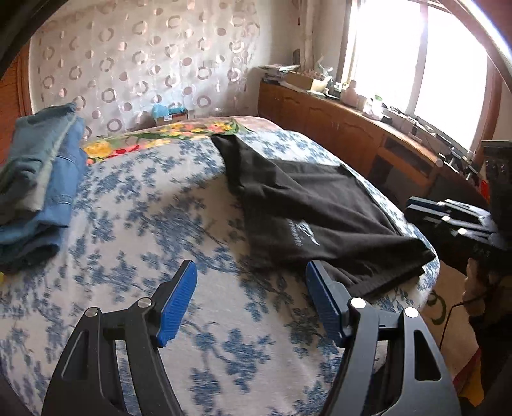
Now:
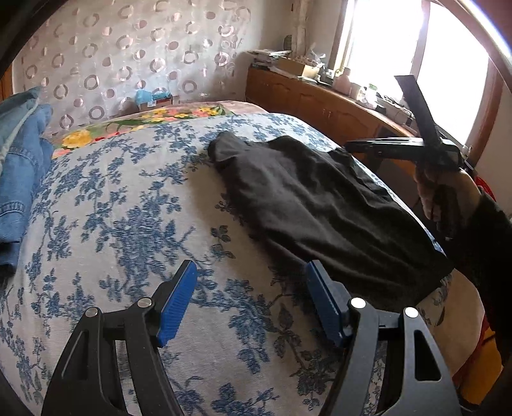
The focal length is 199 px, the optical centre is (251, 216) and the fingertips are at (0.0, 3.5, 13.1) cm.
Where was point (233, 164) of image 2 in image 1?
[247, 175]
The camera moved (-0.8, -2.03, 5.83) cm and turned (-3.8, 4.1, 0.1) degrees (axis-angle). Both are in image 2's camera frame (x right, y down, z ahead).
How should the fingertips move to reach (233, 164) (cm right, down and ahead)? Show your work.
In image 1: (247, 175)
Lens distortion: small
With the camera's turn undone = (247, 175) rotated by (3.8, -4.1, -0.1) degrees = (232, 161)
Shift in y = 161 - 164 = -3 px, too small to triangulate
Depth ≈ 19.7 cm
Right of the camera ≈ -1.8 cm
Down from the camera ≈ -5.3 cm
From the fingertips = (right, down, depth) - fingertips = (-1.8, -5.3, 19.7) - (0.0, 3.5, 13.1) = (-1.8, -8.8, 6.6) cm
Would the fingertips close on that exact spot? no
